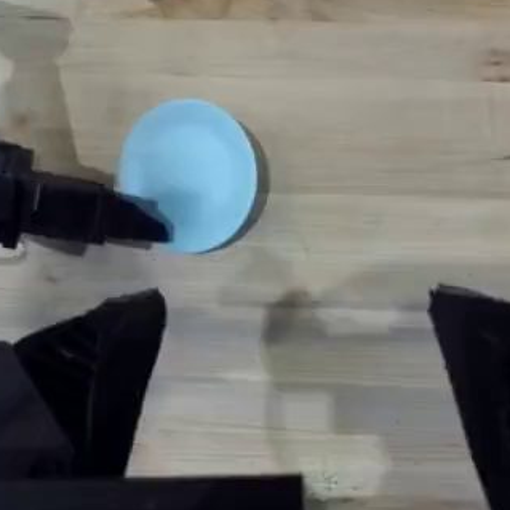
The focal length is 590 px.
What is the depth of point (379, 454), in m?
0.440
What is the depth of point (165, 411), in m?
0.449
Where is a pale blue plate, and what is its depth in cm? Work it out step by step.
Pixel: (187, 163)
Edge pixels: (143, 115), (240, 228)
Size in the image = √((240 - 143)² + (228 - 115)²) = 149 px
True size ≈ 11.2 cm
Distance = focal length × true size / size in the image = 590 × 11.2 / 149 = 44.3 cm
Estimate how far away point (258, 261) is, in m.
0.452
